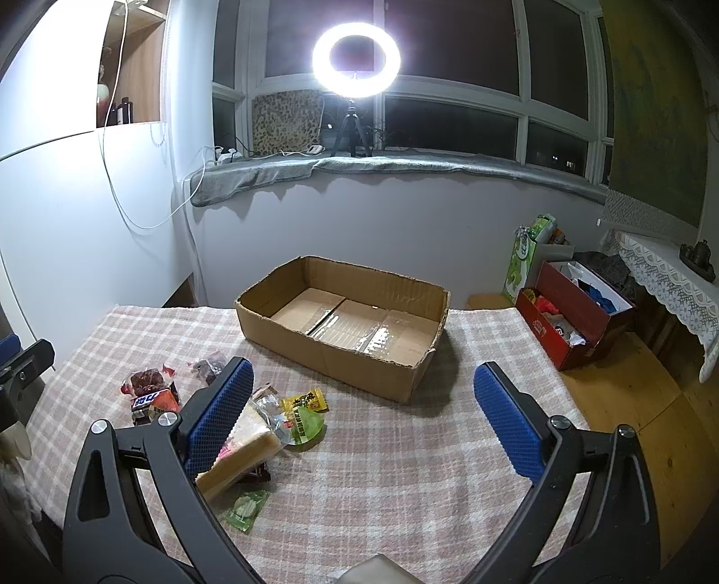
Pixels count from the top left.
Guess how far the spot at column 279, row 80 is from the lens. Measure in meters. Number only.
1.098

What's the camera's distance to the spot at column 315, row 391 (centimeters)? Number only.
28.5

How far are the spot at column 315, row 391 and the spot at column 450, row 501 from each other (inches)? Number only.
7.2

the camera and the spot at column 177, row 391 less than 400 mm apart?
yep

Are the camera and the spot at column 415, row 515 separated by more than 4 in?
yep

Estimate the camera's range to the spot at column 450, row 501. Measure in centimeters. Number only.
17.7

